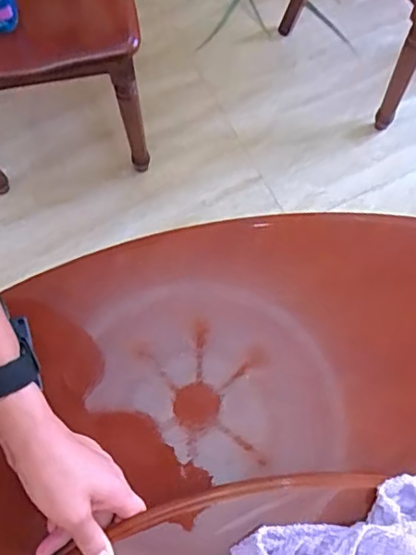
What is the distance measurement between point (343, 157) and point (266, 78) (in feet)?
1.040

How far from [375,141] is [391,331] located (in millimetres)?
1048

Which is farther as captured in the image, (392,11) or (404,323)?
(392,11)

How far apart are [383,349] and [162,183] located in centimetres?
100.8

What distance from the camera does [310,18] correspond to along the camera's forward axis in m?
1.620

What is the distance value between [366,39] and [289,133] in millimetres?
352

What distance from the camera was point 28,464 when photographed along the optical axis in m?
0.401

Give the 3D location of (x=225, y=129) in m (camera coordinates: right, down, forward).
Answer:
(0.041, -0.378, 1.508)

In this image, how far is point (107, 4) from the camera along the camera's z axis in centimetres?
127.3

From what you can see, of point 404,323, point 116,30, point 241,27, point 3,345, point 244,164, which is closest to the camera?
point 3,345

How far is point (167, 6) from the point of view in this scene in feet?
5.514

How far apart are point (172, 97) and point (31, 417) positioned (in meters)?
1.326

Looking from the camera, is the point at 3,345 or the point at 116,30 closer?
the point at 3,345

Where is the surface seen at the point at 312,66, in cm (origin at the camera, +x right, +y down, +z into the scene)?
(27.9, -56.2, 160.4)

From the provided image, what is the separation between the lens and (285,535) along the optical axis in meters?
0.432

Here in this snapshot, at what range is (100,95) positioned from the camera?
59.66 inches

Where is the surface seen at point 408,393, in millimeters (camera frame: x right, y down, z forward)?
(210, 124, 594)

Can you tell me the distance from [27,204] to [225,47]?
695 millimetres

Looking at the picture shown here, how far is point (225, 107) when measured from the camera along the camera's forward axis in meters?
1.535

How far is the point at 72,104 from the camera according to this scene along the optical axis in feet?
4.951

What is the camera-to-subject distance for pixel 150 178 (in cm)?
149.5

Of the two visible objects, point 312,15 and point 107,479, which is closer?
point 107,479

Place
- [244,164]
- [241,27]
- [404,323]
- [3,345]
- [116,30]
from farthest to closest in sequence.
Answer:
[241,27] → [244,164] → [116,30] → [404,323] → [3,345]
